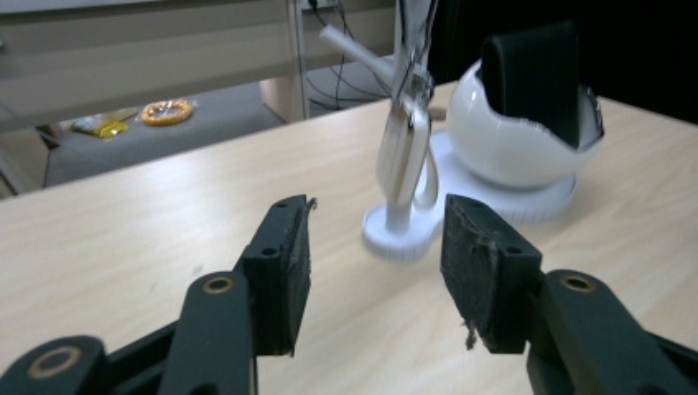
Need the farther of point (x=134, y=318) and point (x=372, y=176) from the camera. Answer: Point (x=372, y=176).
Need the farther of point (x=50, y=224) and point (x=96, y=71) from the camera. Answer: Point (x=96, y=71).
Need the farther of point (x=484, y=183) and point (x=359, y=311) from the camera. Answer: Point (x=484, y=183).
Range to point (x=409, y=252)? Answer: Approximately 11 in.
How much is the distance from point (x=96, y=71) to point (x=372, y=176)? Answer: Approximately 49 in.
